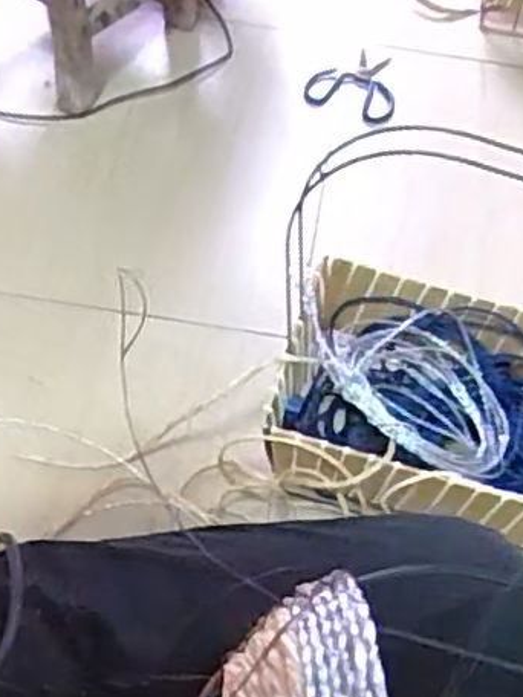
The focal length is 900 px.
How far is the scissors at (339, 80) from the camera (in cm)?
133.1
